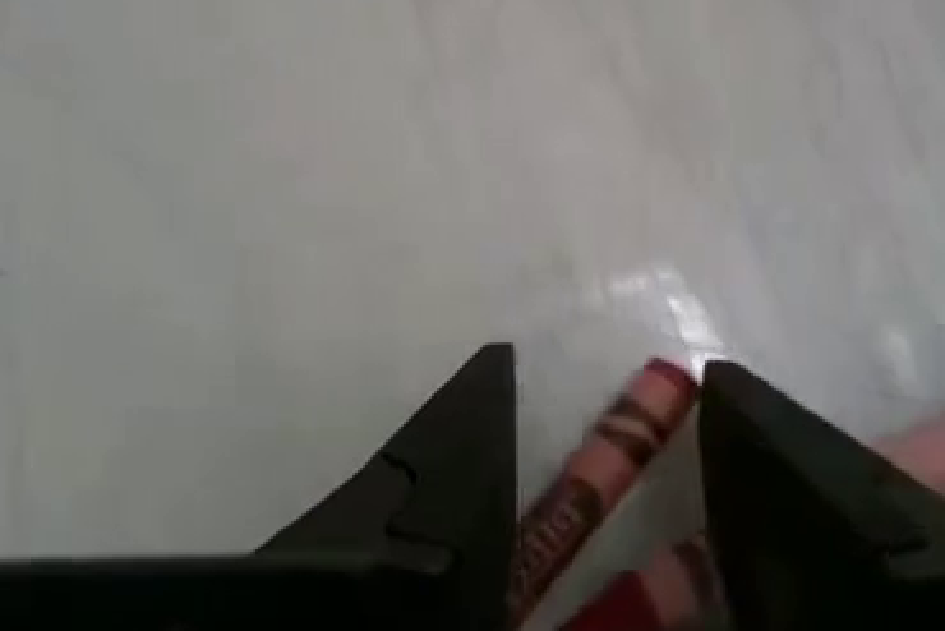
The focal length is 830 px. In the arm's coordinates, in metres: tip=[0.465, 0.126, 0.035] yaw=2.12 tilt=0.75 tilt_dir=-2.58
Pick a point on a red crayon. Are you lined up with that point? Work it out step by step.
Red crayon: pixel (586, 481)
Where the gripper would land, going straight down: (609, 397)
Error right in the image ≈ -0.004 m
Error up in the image ≈ -0.012 m
Image right, in the arm's axes = (cos(yaw), sin(yaw)) = (cos(2.12), sin(2.12)) = (-0.522, 0.853)
Image up, in the arm's axes = (-sin(yaw), cos(yaw)) = (-0.853, -0.522)
Move = error right × image right + error up × image up = -0.004 × (-0.522, 0.853) + (-0.012) × (-0.853, -0.522) = (0.012, 0.003) m
Target = tip + move = (0.465, 0.126) + (0.012, 0.003) = (0.477, 0.129) m
Length of the move = √(0.012² + 0.003²) = 0.012 m
Lined up (within 0.02 m)? 0.012 < 0.02, so yes
